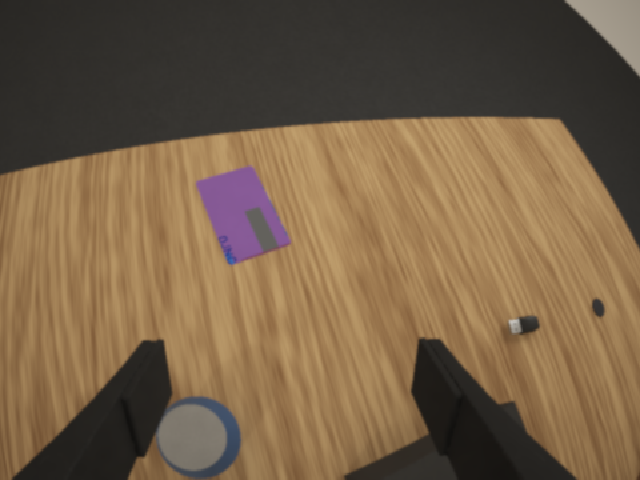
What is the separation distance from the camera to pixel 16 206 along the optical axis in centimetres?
27.7

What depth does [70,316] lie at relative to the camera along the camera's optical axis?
0.811 feet

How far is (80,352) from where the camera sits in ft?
0.78

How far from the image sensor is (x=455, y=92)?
177.6 cm

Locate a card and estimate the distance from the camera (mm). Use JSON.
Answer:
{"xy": [242, 215], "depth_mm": 318}

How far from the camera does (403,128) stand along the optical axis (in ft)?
1.35

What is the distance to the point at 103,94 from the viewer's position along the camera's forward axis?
4.414 feet

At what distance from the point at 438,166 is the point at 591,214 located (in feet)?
0.76

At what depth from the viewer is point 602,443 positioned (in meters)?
0.28

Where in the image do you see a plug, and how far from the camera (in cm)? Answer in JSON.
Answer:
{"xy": [523, 326], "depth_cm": 31.2}

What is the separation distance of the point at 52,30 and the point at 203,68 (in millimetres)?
981

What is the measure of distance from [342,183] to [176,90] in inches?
52.53

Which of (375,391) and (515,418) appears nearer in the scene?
(515,418)

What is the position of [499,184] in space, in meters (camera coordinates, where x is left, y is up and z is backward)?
(-0.200, 0.061, -0.403)

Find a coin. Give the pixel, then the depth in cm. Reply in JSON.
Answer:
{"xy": [598, 307], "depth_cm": 35.0}

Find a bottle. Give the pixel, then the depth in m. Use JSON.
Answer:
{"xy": [199, 438], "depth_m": 0.149}

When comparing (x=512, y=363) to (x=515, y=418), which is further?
(x=512, y=363)

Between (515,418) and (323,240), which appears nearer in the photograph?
(515,418)

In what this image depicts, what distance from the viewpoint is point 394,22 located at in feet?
6.66

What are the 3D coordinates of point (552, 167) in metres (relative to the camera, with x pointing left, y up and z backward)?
(-0.305, 0.094, -0.446)

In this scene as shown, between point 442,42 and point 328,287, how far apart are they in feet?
7.27
